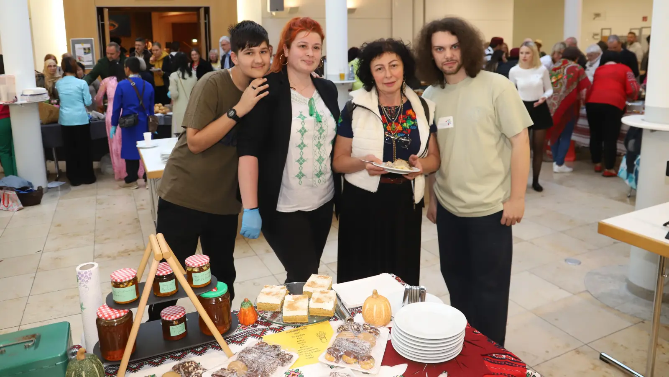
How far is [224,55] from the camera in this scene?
338 inches

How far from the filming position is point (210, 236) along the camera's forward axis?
2.31 m

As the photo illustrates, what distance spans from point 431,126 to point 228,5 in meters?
11.4

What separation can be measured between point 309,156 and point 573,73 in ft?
17.7

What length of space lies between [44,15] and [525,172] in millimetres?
11636

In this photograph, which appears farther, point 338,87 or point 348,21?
point 348,21

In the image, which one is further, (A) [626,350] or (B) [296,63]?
(A) [626,350]

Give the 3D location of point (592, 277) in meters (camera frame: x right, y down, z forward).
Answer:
(1.82, 0.62, 3.70)

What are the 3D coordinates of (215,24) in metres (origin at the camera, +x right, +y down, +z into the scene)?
(-2.84, -3.88, 12.46)

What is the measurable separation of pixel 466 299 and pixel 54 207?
4.90m

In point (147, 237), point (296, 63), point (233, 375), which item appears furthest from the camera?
point (147, 237)

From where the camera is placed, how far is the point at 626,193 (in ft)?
18.9

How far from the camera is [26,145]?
6047 millimetres

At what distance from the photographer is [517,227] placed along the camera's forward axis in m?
4.79

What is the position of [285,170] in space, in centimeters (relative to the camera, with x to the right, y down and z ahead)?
(-20, -7, 219)

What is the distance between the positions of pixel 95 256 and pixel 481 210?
3321 mm

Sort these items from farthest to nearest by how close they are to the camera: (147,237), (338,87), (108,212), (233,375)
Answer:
(338,87) → (108,212) → (147,237) → (233,375)

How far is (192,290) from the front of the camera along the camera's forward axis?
4.56ft

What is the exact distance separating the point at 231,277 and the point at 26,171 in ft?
15.9

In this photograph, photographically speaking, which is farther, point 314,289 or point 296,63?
point 296,63

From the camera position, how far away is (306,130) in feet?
7.07

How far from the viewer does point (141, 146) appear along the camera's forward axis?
15.3ft

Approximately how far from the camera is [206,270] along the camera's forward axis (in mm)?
1403
